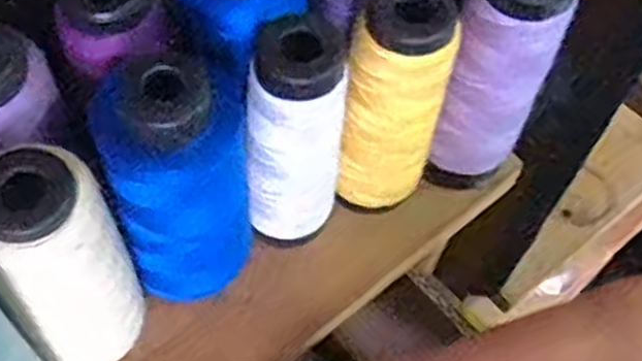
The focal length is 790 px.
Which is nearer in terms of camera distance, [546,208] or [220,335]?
[220,335]

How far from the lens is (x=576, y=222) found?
2.475 feet

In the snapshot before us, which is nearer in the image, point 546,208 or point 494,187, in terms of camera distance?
point 494,187

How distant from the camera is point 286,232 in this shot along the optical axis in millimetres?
331

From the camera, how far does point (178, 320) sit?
32.3cm

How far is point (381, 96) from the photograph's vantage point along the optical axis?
28.6 cm

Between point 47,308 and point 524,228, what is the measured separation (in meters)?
0.360

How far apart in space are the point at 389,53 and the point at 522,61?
0.183 ft

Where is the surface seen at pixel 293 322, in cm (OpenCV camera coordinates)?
(-1.2, 6.3, 35.1)

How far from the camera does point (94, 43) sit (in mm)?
260

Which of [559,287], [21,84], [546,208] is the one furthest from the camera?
[559,287]

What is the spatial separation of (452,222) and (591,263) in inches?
29.22

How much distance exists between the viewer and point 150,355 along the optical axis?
1.030 ft

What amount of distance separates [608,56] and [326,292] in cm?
21.2

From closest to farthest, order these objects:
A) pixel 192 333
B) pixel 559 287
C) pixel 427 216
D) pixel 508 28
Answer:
pixel 508 28, pixel 192 333, pixel 427 216, pixel 559 287

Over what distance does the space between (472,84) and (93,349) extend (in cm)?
17.4

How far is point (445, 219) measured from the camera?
1.229ft

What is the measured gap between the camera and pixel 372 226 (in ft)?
1.192

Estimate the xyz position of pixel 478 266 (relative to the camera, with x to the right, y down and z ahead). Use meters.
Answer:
(0.105, 0.058, 0.546)

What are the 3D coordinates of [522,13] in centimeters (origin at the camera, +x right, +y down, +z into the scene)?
(6.7, -5.6, 27.4)

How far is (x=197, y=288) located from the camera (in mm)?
320

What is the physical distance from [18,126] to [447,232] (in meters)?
0.207

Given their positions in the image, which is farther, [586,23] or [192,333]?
[586,23]
